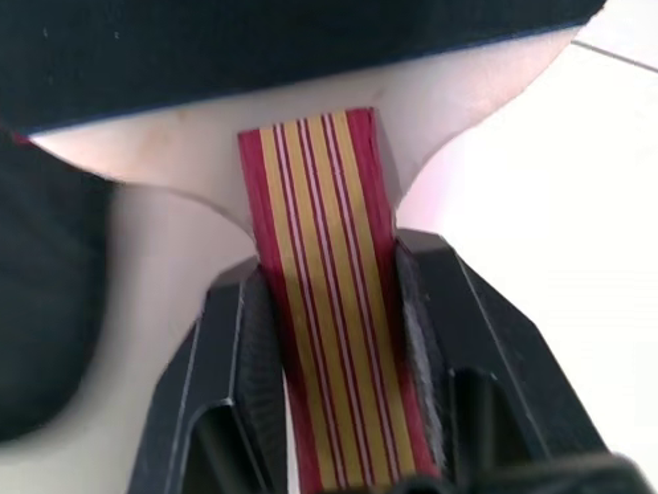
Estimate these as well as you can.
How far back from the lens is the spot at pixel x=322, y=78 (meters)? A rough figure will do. 0.10 metres
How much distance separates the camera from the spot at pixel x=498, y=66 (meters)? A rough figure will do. 0.10 metres
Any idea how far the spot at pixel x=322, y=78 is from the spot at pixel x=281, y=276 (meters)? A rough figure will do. 0.04 metres
